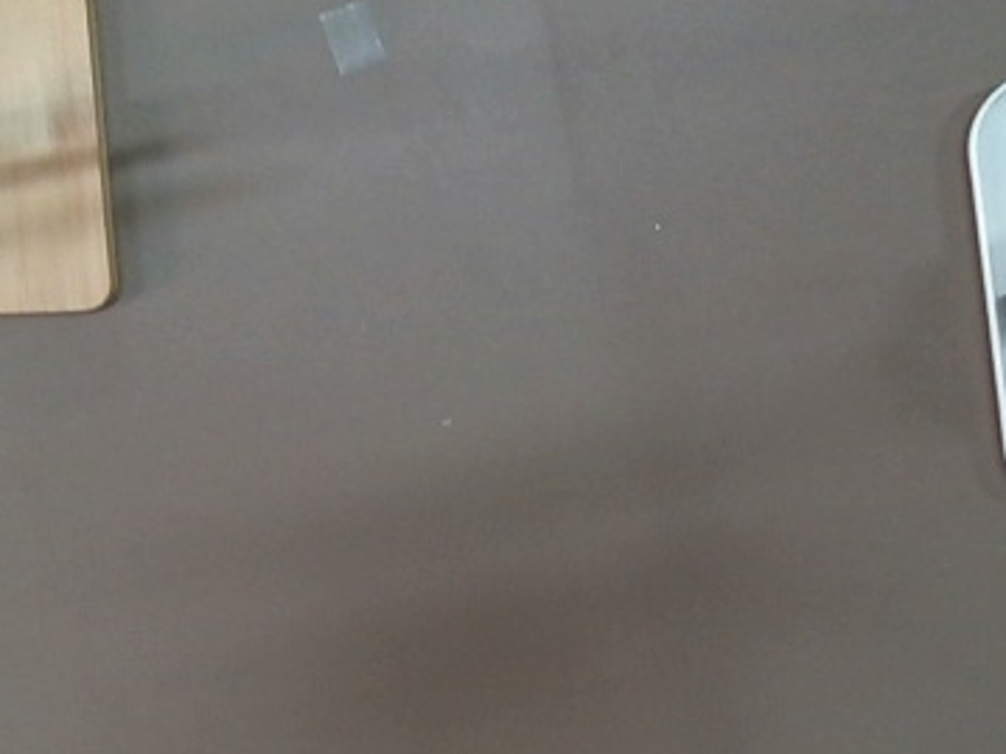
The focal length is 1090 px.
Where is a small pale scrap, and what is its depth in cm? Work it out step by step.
Position in the image: (348, 26)
Edge pixels: (342, 6), (364, 69)
Apparent span = sqrt((364 - 342)^2 + (69 - 6)^2) = 67 px
True span: about 3.2 cm
Depth = focal length * true span / apparent span = 1090 * 3.2 / 67 = 52.1 cm
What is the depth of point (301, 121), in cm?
53.2
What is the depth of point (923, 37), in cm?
52.7
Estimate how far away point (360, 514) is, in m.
0.562
